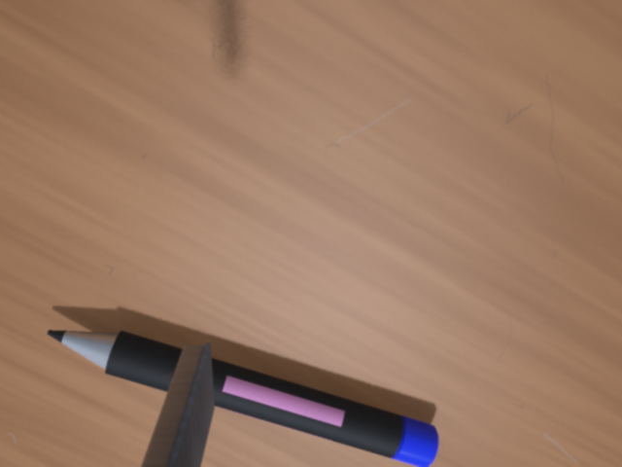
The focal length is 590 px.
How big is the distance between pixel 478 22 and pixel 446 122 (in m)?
0.025

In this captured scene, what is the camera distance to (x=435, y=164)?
0.162m

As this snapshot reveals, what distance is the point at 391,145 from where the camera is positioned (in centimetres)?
16.0

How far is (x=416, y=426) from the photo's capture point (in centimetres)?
19.2

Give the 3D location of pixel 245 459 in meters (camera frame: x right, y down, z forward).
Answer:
(-0.024, 0.081, 0.211)

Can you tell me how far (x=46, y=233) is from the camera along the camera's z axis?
0.175m

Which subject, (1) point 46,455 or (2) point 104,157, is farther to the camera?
(1) point 46,455

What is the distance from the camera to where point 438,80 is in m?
0.152

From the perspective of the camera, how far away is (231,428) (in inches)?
8.07

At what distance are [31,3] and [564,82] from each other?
13.7cm

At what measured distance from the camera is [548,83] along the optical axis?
152 millimetres

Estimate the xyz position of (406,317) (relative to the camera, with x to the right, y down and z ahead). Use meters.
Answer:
(0.030, 0.026, 0.183)

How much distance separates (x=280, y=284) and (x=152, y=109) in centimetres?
6.3

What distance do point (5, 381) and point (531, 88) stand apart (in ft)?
0.623

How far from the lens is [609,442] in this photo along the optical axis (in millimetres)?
202

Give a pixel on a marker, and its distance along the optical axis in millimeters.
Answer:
[263, 396], 183 millimeters
